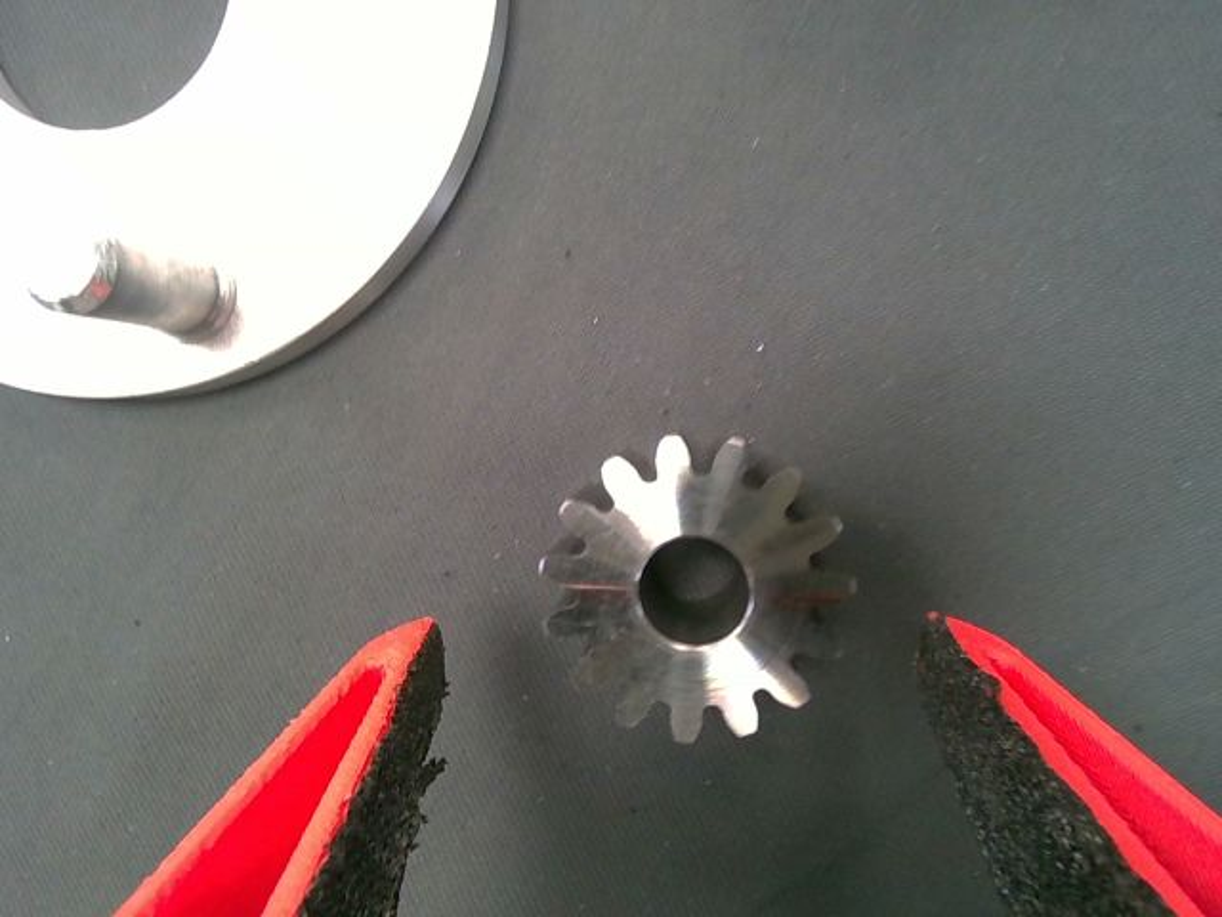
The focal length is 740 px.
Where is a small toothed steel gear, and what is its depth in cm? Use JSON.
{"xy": [694, 583], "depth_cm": 11.9}
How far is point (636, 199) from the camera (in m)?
0.12
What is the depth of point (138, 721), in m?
0.13
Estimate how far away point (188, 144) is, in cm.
11.9
